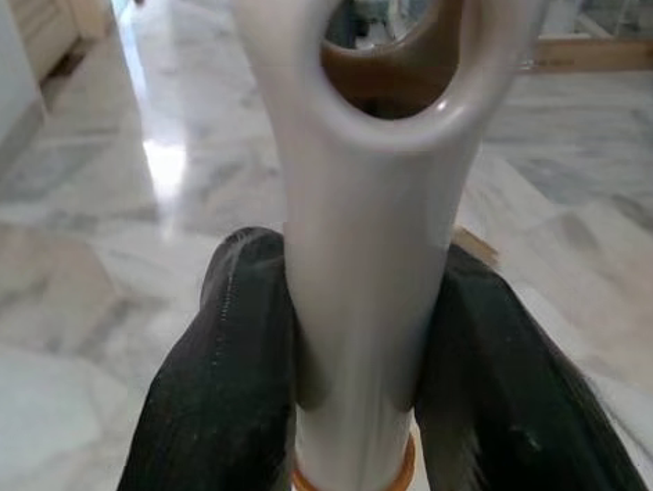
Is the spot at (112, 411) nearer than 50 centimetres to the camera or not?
No
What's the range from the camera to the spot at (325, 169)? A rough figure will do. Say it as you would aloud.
Six centimetres
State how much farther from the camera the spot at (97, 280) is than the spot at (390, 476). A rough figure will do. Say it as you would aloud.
Ninety-eight centimetres
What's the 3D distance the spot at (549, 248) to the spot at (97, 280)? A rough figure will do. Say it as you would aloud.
Ninety centimetres
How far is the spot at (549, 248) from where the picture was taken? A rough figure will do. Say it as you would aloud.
One hundred fifteen centimetres
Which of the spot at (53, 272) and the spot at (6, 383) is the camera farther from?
The spot at (53, 272)
